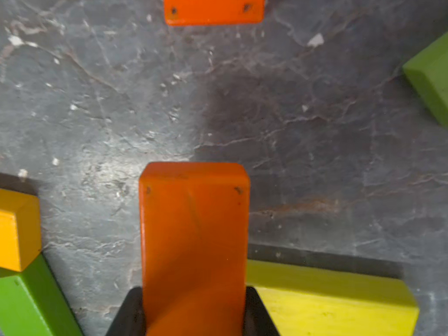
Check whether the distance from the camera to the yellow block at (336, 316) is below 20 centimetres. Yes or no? Yes.
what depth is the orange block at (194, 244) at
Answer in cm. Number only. 8.8
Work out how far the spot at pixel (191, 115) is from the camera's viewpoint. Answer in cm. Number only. 10.9
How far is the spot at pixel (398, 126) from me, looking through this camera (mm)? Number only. 106
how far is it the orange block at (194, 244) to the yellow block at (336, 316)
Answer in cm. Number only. 6.7
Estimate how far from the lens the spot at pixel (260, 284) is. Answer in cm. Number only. 11.7
